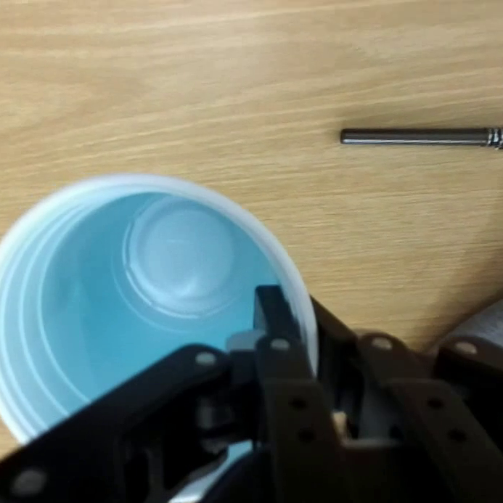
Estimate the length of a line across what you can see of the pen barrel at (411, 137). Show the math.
Actual size ≈ 8.8 cm
Edge pixels: (340, 137), (491, 137)
Size in pixels = 491 - 340 = 151 px
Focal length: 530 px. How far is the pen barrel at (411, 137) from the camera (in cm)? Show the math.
Depth = focal length × actual size / size in pixels = 530 × 8.8 / 151 = 30.9 cm
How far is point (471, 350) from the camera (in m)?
0.12
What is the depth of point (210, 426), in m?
0.12
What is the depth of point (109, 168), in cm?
35.7
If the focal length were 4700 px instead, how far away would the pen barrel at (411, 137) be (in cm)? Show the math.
Depth = focal length × actual size / size in pixels = 4700 × 8.8 / 151 = 273.9 cm
